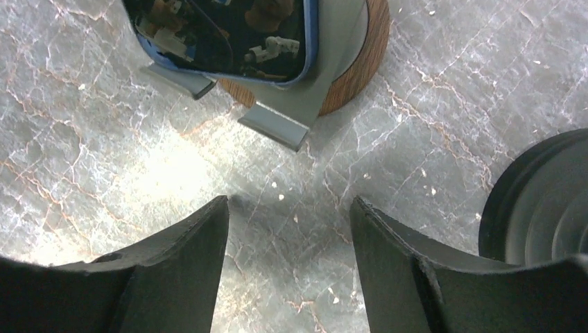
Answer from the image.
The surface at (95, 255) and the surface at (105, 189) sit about 3.6 cm from each other.
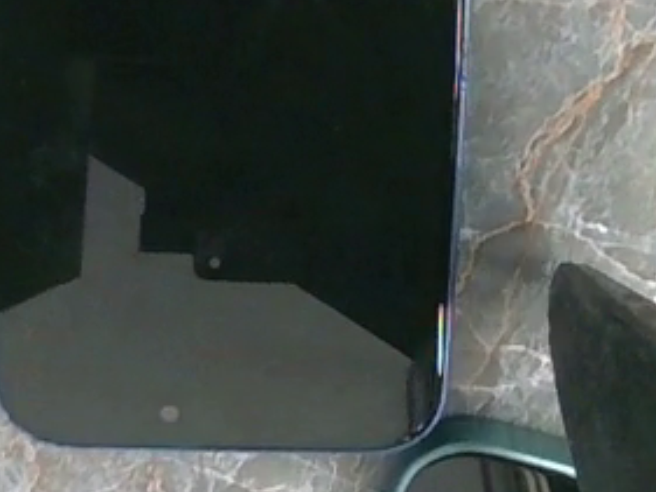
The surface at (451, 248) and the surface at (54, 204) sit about 5.8 cm from each other.
